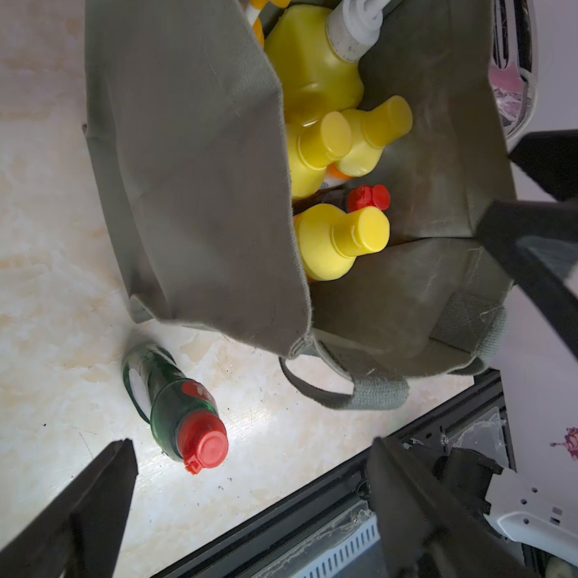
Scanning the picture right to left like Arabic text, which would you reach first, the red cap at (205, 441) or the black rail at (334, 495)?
the black rail
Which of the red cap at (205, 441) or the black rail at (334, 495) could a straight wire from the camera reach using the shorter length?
the red cap
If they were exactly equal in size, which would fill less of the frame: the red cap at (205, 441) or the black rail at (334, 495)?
the black rail
